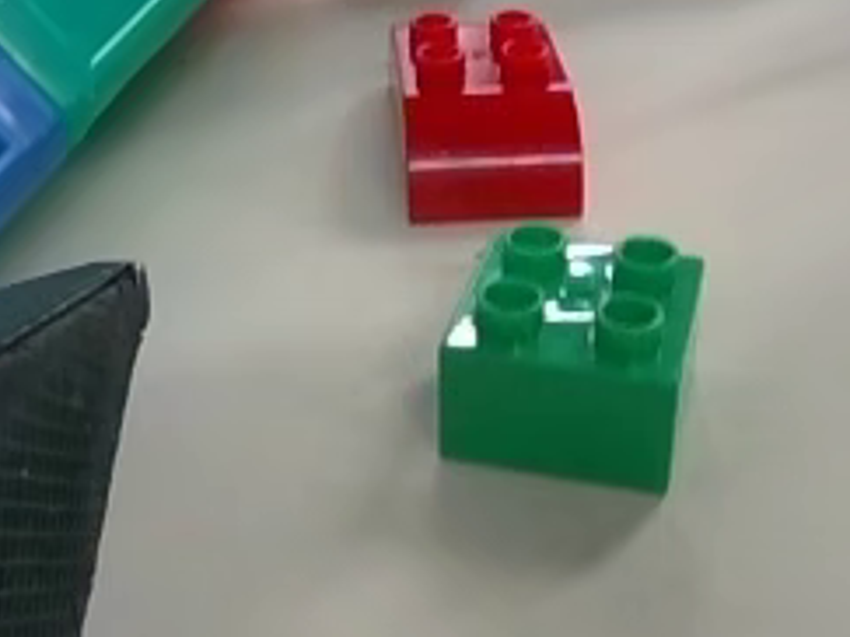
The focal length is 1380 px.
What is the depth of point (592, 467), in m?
0.189
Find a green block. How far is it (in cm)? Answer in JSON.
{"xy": [568, 355], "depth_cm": 18.4}
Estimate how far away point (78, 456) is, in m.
0.087
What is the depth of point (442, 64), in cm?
26.0
